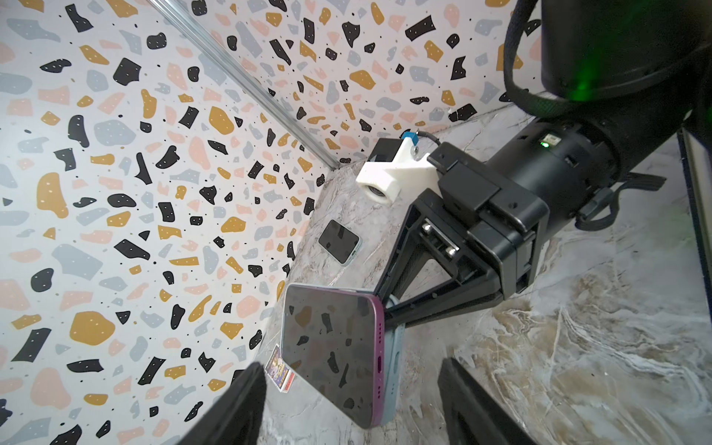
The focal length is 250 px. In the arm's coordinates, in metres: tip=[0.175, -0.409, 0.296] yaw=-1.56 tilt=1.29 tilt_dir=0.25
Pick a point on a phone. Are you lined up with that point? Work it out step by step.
Phone: at (332, 329)
Going straight down, the gripper lands at: (525, 437)
Offset right in the image ≈ -0.053 m
Offset up in the image ≈ 0.047 m
Image right, in the arm's axes = (cos(yaw), sin(yaw)) = (cos(-1.56), sin(-1.56)) = (0.011, -1.000)
Image up, in the arm's axes = (-sin(yaw), cos(yaw)) = (1.000, 0.011)
Move = offset right × image right + offset up × image up = -0.053 × (0.011, -1.000) + 0.047 × (1.000, 0.011) = (0.046, 0.054) m
Target = tip + move = (0.175, -0.409) + (0.046, 0.054) = (0.221, -0.355) m
Distance to move = √(0.046² + 0.054²) = 0.071 m
Lined up (within 0.02 m)? 0.071 ≥ 0.02, so no
